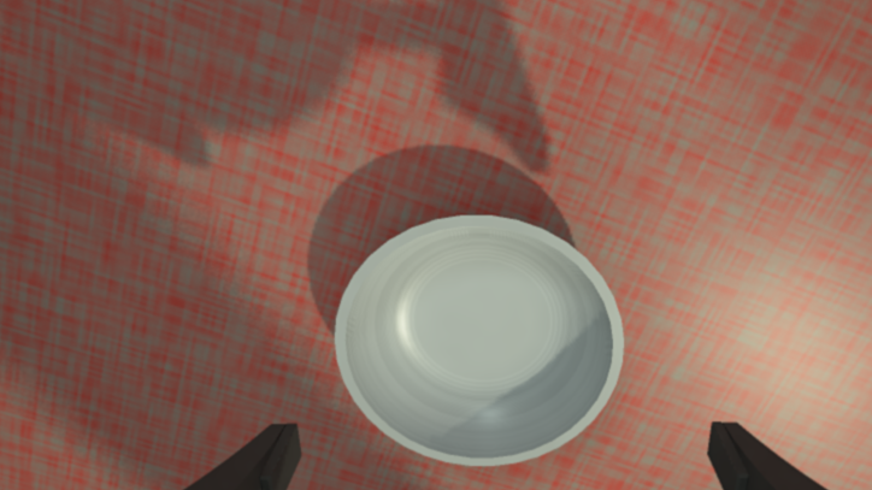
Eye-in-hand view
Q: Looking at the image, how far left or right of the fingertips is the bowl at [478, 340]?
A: 0.008 m left.
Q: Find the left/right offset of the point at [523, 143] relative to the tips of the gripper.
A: 0.005 m right.
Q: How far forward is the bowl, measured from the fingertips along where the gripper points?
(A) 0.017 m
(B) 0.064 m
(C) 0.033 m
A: B
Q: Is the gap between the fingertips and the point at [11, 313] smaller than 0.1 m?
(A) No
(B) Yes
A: A
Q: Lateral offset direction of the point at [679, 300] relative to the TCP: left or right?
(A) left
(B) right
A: B
